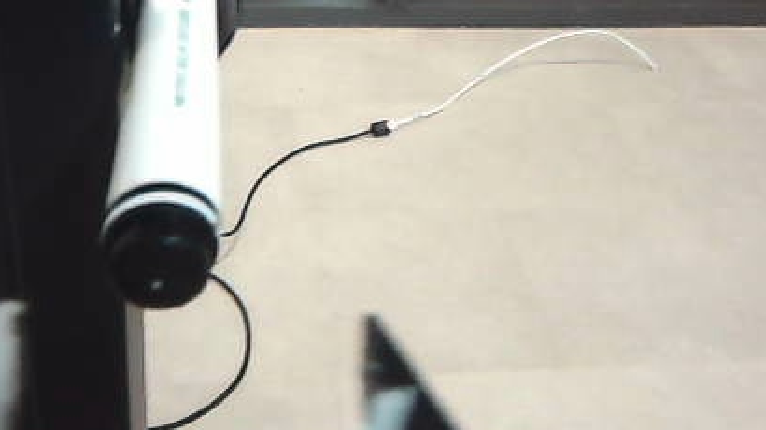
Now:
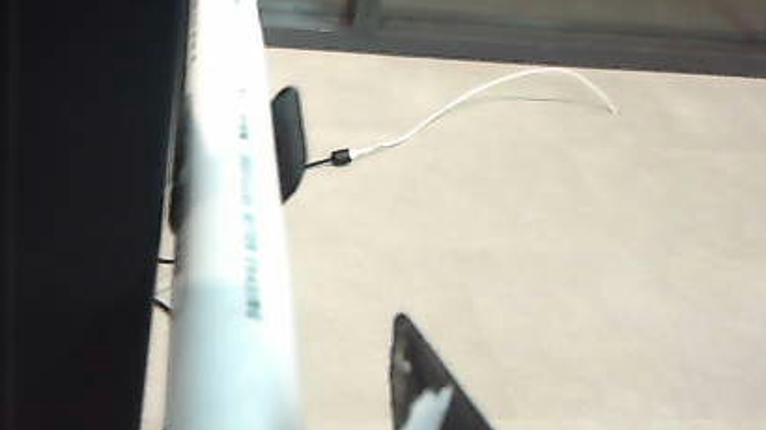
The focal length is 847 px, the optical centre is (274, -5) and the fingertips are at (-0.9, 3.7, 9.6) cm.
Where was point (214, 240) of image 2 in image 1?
[154, 63]
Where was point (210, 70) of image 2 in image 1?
out of view
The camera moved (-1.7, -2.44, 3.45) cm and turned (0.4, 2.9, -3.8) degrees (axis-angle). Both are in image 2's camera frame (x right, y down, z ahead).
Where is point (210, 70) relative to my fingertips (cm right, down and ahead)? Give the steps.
Same point in image 1: out of view, so can't triangulate
Depth ≈ 13.6 cm
Right of the camera = (x - centre x) * depth / focal length = (210 - 274) * 13.6 / 847 = -1.0 cm
Down from the camera = (y - centre y) * depth / focal length = (70 - (-5)) * 13.6 / 847 = 1.2 cm
Offset = (right, down, depth) - fingertips = (-1.0, 1.2, 13.6) - (-0.9, 3.7, 9.6) = (-0.1, -2.5, 4.0) cm
Between the fingers? no
